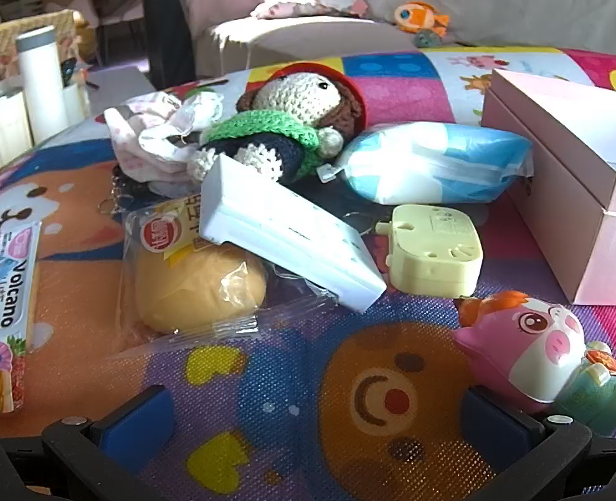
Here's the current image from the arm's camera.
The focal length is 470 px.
Which one is deeper in the image, the crochet doll at pixel (x=288, y=119) or the white remote at pixel (x=288, y=232)?
The crochet doll.

Depth of the mat at pixel (x=250, y=369) from the viewer, in cm?
16.8cm.

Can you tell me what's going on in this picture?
A robot gripper faces a table with a colourful cartoon-print cloth, holding a crocheted doll, a packaged bun, small toys and other odds and ends.

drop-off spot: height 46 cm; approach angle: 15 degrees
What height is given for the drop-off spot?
The drop-off spot's height is given as 46 cm.

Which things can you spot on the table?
Crocheted doll, wrapped bun, white device, blue-and-white pack, pale yellow plastic object, pink box, pig toy

Estimate the depth separation of the pink cloth at pixel (x=154, y=138) relative to the bun at pixel (x=198, y=288). Use cm.
6.5cm.

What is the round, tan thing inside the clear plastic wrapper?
A packaged bun

